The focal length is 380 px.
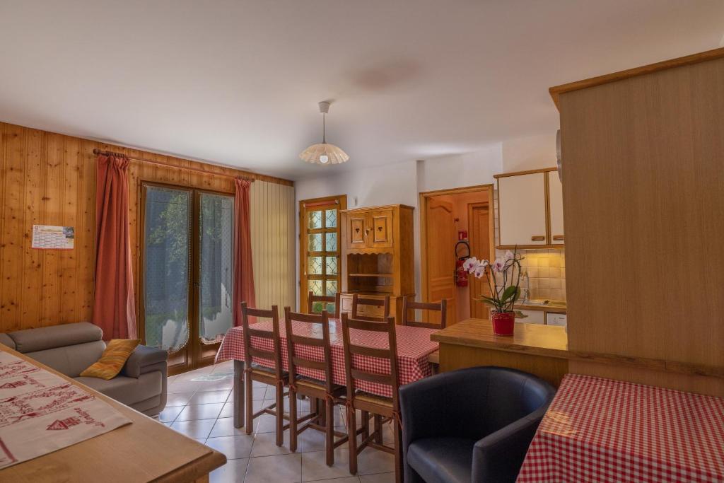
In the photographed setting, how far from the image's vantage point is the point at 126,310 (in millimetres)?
3887

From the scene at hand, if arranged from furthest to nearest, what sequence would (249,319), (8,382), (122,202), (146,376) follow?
(249,319) → (122,202) → (146,376) → (8,382)

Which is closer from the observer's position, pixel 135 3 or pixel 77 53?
pixel 135 3

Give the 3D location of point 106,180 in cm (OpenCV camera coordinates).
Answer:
(-256, -61, 385)

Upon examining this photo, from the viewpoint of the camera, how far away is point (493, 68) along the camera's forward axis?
2.52 meters

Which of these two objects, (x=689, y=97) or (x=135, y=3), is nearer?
(x=689, y=97)

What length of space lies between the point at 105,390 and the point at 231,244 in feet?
8.04

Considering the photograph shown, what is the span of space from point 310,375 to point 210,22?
7.17ft

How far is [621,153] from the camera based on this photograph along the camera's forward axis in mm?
1481

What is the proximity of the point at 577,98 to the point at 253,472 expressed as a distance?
2697mm

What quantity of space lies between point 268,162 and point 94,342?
2673 millimetres

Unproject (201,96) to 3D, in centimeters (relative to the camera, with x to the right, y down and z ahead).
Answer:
(-120, -109, 287)

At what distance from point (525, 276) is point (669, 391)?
2.78 m

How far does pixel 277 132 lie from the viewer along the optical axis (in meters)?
3.71

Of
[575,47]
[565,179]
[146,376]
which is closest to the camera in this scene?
[565,179]

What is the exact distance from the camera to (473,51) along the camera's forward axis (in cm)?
229

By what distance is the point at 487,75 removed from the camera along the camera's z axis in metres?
2.61

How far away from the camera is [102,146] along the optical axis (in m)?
3.92

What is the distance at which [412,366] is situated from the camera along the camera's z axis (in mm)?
2121

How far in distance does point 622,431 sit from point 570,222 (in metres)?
0.82

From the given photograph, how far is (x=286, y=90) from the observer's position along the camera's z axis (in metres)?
2.80

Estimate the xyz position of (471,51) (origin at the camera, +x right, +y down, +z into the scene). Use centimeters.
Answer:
(66, -114, 230)

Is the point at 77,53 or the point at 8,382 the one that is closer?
the point at 8,382
